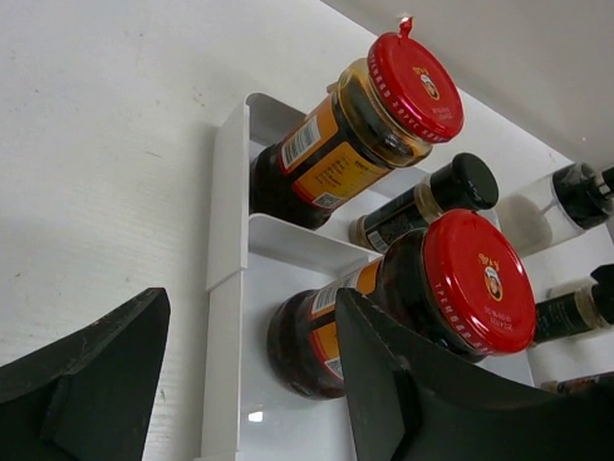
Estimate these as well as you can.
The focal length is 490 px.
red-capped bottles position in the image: (376, 112)
